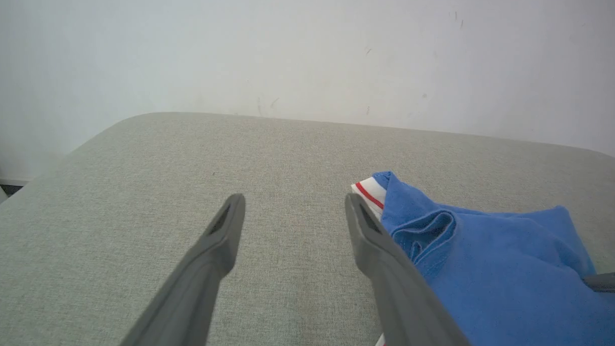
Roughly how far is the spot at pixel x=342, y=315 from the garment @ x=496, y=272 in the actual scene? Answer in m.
Around 0.121 m.
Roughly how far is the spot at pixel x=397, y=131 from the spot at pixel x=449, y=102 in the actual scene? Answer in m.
Around 0.235 m.
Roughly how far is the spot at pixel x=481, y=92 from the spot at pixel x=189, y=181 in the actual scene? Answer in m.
Around 0.659 m.
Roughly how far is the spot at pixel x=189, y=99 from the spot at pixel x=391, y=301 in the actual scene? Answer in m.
Around 0.665 m.
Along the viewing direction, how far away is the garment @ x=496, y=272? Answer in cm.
Around 18.0 cm.
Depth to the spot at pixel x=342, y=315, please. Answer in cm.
Around 18.0 cm.
